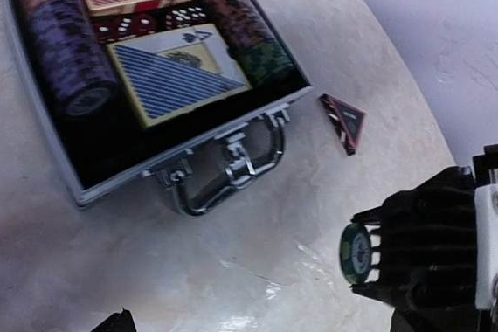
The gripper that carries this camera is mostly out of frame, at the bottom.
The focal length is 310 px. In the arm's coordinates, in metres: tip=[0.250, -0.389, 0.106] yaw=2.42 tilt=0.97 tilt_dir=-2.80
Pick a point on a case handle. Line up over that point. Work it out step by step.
Case handle: pixel (242, 169)
Going straight down, the gripper lands at: (167, 310)
Offset right in the picture ≈ 0.043 m
Offset up in the picture ≈ 0.094 m
Picture right, in the arm's axes = (cos(yaw), sin(yaw)) = (cos(2.42), sin(2.42)) = (-0.751, 0.661)
Picture up, in the arm's axes = (-sin(yaw), cos(yaw)) = (-0.661, -0.751)
Move = offset right · picture right + offset up · picture up = 0.043 · (-0.751, 0.661) + 0.094 · (-0.661, -0.751) = (-0.094, -0.042) m
Target = tip + move = (0.250, -0.389) + (-0.094, -0.042) = (0.156, -0.431) m
Length of the move = √((-0.094)² + (-0.042)²) = 0.103 m
Lined up to begin with (within 0.02 m)? 0.103 ≥ 0.02, so no
